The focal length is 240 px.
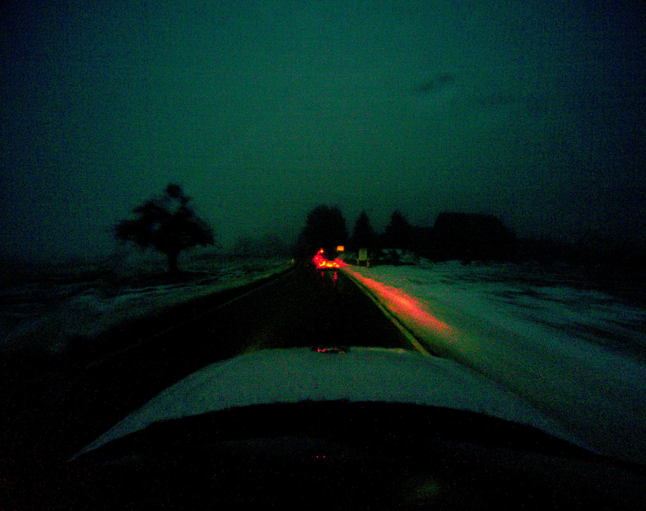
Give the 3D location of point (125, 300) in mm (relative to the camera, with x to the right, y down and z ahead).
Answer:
(-7602, 1721, 9091)

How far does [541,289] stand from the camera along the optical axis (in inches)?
394

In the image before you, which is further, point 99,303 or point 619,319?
point 99,303

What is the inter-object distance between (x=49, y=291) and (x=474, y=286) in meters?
19.8

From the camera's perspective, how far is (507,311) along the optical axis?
6.33 meters

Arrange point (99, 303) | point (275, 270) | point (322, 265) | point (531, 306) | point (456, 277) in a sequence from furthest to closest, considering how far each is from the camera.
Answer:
point (322, 265) > point (275, 270) > point (456, 277) > point (99, 303) > point (531, 306)

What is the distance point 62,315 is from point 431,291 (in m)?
11.9

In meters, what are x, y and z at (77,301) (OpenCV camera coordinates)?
(-9.47, 1.76, 9.17)

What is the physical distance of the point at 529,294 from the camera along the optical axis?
8.60m

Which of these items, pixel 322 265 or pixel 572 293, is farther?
pixel 322 265

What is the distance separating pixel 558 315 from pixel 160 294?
13.4m

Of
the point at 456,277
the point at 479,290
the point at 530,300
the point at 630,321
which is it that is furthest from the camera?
the point at 456,277

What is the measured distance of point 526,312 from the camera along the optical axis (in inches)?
249

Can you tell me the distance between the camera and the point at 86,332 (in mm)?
4845

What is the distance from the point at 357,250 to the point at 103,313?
942 inches

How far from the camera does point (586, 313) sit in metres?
6.12

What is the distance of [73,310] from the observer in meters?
7.19

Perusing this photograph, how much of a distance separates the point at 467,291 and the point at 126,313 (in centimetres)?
1118

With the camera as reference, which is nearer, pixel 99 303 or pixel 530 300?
pixel 530 300

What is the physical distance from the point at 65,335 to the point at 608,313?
12.2m

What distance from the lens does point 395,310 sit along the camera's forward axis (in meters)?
6.62

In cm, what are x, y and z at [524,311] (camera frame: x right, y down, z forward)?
(518, 150, 637)

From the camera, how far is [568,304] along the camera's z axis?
23.3 ft
